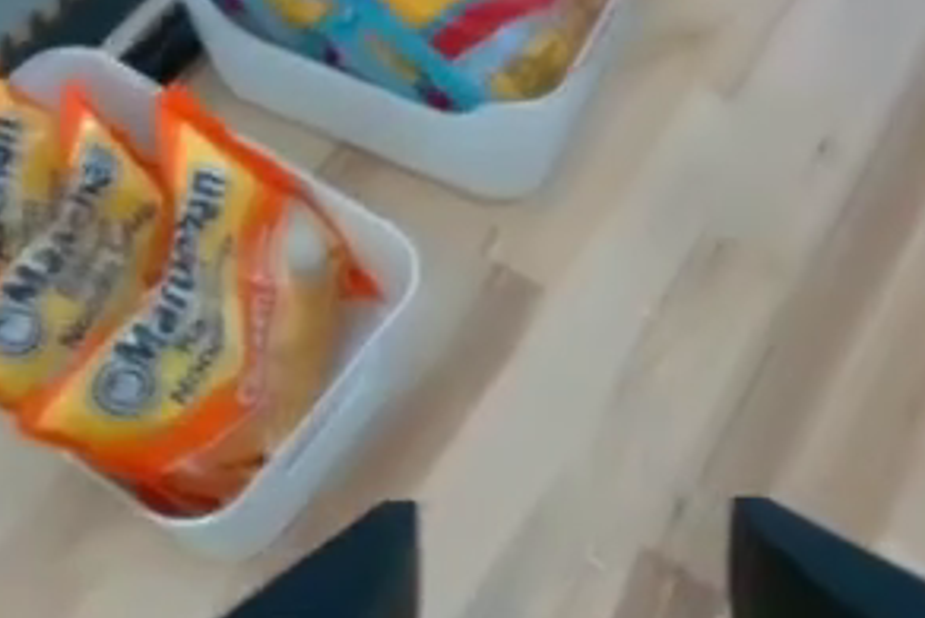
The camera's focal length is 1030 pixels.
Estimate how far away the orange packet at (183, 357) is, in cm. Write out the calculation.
Real size ~ 13.0 cm
Opposite edges: (121, 476), (281, 170)
Apparent size = sqrt((281 - 121)**2 + (476 - 170)**2) = 345 px
Distance from the camera = focal length * real size / apparent size = 1030 * 13.0 / 345 = 38.8 cm
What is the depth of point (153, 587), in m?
0.41
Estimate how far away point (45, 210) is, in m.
0.40
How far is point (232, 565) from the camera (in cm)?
41.6
